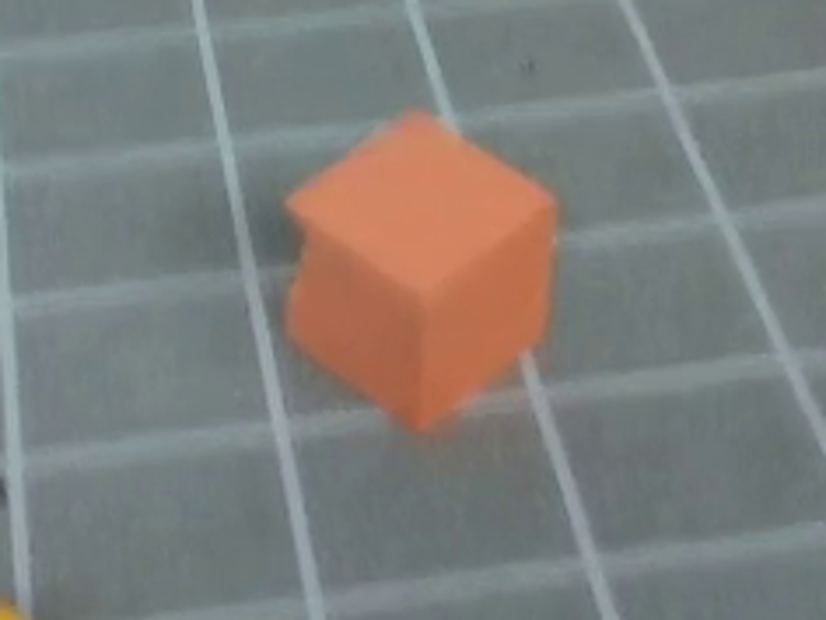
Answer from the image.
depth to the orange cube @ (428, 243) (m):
0.38
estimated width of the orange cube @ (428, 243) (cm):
5
